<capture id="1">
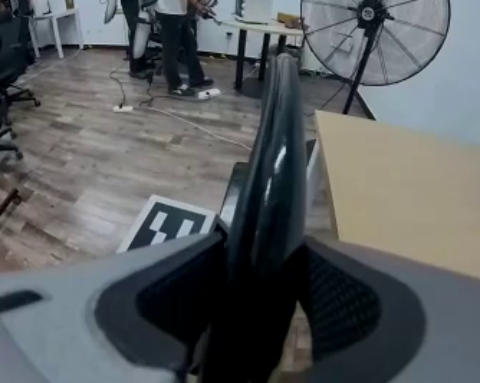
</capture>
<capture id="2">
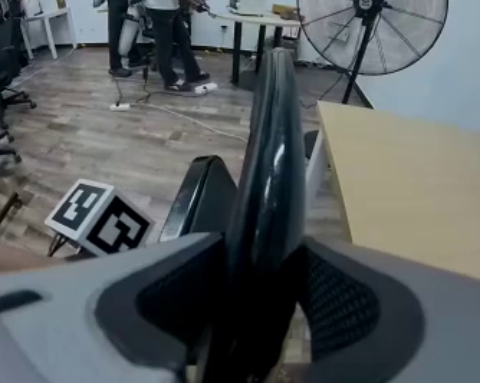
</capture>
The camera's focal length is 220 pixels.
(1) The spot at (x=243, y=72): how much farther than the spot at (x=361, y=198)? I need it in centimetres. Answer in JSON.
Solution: {"value_cm": 199.8}
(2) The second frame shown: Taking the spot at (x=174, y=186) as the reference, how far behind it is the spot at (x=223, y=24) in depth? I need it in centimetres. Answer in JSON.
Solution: {"value_cm": 115.7}
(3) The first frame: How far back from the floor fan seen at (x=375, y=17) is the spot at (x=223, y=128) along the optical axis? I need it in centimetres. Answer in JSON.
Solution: {"value_cm": 106.5}
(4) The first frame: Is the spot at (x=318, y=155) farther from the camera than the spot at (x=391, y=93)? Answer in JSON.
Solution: {"value": false}
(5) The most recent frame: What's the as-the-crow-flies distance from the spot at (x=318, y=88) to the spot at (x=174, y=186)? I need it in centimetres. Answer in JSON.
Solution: {"value_cm": 202.1}
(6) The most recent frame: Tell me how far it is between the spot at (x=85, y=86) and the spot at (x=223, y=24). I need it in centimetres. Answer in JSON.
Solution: {"value_cm": 201.9}
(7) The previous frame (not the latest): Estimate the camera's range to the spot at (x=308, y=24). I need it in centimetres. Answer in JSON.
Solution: {"value_cm": 94.3}
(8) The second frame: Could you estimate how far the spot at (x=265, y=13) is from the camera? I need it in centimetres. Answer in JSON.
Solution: {"value_cm": 161.1}
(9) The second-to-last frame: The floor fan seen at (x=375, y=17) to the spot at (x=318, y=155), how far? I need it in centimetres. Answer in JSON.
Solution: {"value_cm": 82.2}
